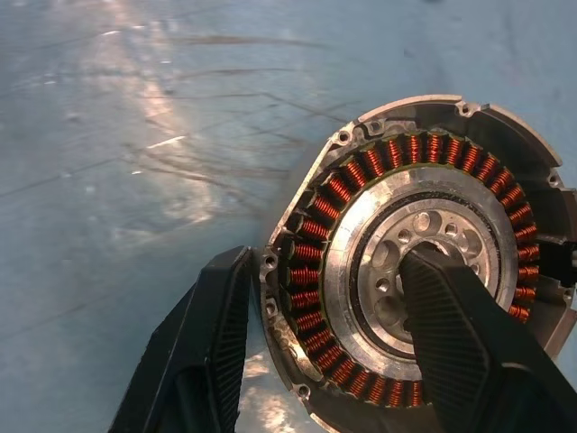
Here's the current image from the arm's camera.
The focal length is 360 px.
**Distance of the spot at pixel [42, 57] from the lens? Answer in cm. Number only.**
10.4

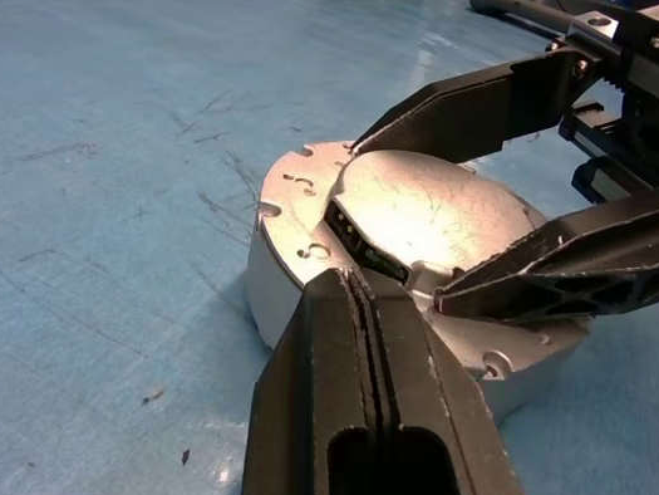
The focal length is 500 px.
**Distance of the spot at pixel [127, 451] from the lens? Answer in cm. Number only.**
10.2

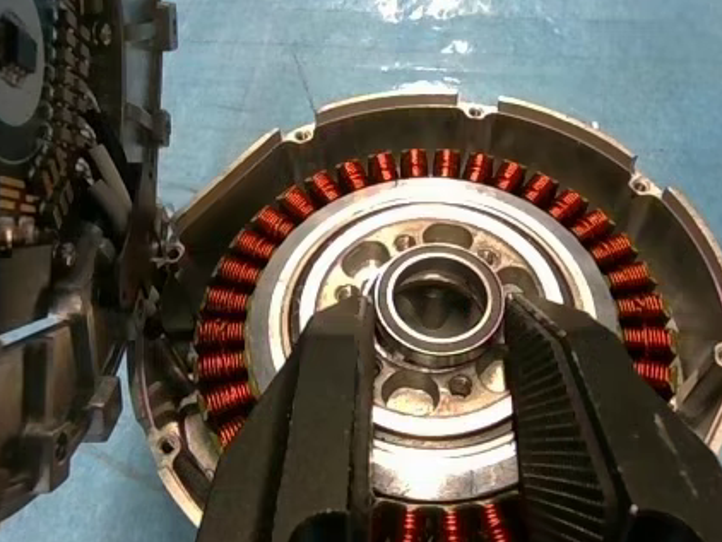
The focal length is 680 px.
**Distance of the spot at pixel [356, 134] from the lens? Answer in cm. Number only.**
13.4

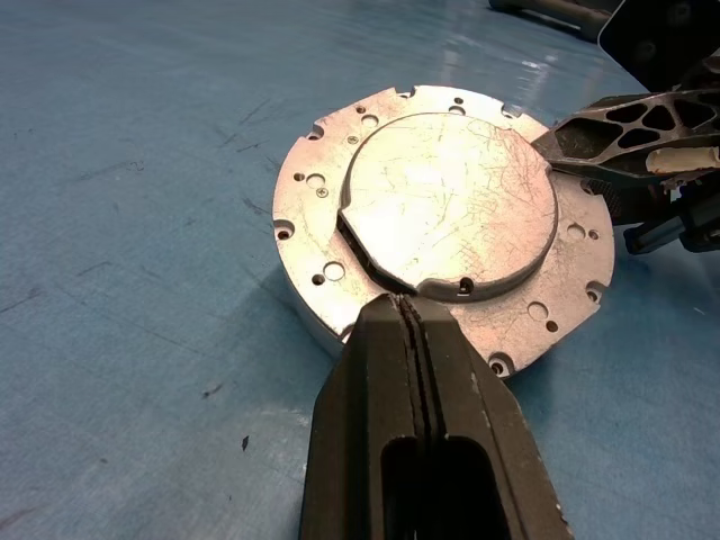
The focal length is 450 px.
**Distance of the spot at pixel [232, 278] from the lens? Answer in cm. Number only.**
14.6

